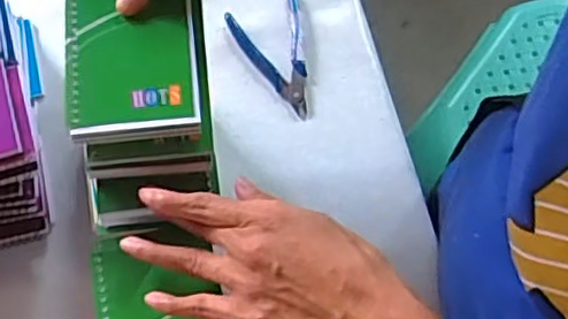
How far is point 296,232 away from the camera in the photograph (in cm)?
39.9

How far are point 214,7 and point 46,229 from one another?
0.254 m

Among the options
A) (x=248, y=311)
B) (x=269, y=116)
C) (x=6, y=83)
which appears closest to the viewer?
(x=248, y=311)

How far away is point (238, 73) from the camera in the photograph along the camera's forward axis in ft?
2.113

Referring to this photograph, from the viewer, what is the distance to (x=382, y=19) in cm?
163.3

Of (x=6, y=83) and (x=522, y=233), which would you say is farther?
(x=6, y=83)

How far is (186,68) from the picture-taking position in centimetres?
44.4

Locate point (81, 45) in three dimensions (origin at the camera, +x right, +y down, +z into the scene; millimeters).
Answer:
(-131, -73, 446)

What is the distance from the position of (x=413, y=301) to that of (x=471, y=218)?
0.104m

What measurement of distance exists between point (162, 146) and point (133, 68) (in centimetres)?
5.3

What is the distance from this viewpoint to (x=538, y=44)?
924 mm

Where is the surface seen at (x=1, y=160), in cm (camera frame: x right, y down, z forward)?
(-20.0, 0.1, 49.0)

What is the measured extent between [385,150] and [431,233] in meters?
0.080

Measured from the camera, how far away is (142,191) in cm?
43.7

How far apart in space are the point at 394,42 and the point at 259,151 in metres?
1.061

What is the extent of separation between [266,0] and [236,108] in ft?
0.385

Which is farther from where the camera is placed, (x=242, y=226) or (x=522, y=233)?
(x=242, y=226)

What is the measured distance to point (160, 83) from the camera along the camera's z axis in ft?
1.443

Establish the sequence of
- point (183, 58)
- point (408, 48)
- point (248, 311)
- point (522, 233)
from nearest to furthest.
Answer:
point (522, 233) → point (248, 311) → point (183, 58) → point (408, 48)

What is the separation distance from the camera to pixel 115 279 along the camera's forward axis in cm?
45.1

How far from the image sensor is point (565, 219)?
34.3 centimetres

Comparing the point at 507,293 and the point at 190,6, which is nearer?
the point at 507,293

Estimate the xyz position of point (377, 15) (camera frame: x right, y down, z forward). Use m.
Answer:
(0.214, -0.331, 1.638)
